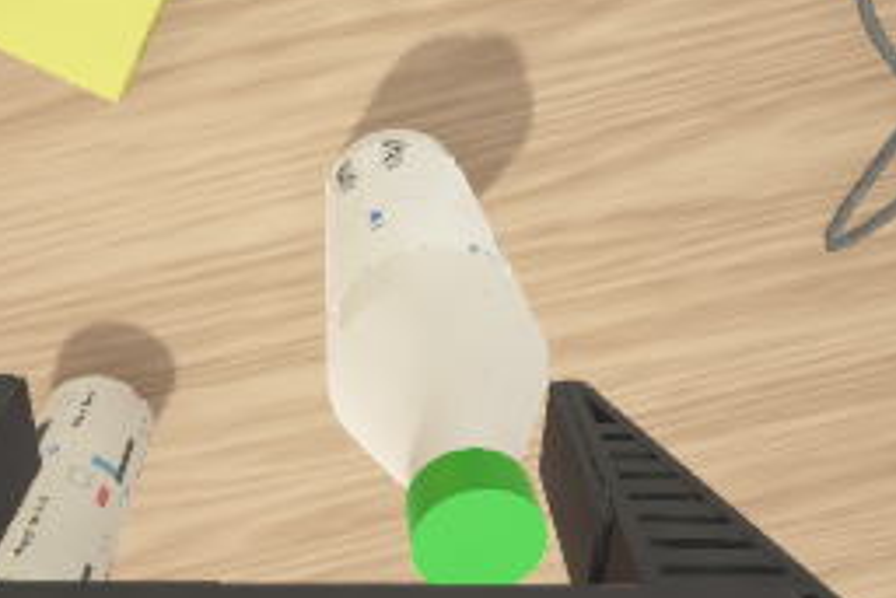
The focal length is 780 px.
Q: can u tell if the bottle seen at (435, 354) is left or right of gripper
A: right
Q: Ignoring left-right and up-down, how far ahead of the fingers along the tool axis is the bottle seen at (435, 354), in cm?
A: 7.3
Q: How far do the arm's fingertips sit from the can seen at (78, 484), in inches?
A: 9.4
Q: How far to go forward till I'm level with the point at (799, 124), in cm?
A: 24.6
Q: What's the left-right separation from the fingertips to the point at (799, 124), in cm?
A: right 20.8
